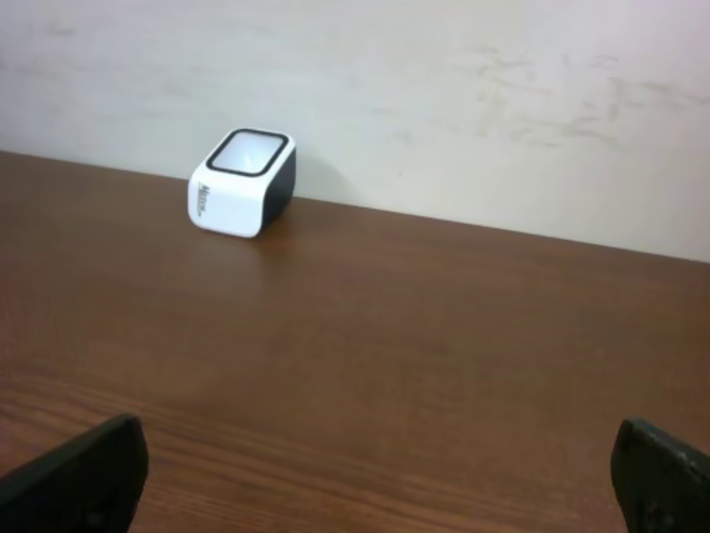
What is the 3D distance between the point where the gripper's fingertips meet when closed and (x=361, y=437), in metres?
0.227

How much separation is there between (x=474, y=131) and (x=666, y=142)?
213 mm

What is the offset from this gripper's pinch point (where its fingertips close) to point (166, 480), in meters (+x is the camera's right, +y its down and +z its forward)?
(-0.110, 0.086, 0.180)

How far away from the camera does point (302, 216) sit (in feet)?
1.964

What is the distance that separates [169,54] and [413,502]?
58.0 centimetres

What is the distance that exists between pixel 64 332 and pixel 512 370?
0.352 m

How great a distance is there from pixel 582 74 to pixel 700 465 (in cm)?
53.2

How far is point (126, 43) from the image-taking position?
1.996 feet

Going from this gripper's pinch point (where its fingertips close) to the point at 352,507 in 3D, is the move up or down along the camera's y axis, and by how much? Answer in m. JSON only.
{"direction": "down", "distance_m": 0.099}

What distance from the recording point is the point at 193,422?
1.021ft

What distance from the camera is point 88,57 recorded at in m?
0.628

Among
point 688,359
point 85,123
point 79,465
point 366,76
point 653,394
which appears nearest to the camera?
point 79,465

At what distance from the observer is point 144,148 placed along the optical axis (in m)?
0.674

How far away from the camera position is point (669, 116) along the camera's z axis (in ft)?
1.650

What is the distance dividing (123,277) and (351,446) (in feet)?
0.920

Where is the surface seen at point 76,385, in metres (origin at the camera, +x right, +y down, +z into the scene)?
(-0.189, 0.081, 0.334)

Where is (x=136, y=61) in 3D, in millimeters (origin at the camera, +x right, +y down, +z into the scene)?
(-275, -260, 616)

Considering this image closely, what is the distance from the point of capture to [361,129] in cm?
59.1

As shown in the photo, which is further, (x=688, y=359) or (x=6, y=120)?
(x=6, y=120)

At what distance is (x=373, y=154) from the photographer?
1.978 ft

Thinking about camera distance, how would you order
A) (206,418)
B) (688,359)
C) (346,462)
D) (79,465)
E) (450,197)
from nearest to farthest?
(79,465) → (346,462) → (206,418) → (688,359) → (450,197)

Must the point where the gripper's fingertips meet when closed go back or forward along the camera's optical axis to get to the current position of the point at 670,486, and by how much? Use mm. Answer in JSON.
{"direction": "back", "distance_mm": 20}

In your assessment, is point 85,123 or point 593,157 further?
point 85,123

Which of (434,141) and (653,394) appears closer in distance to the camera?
(653,394)

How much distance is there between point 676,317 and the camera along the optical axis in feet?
1.499

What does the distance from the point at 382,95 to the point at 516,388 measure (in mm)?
372

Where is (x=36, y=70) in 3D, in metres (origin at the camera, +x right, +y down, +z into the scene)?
(-0.425, -0.262, 0.654)
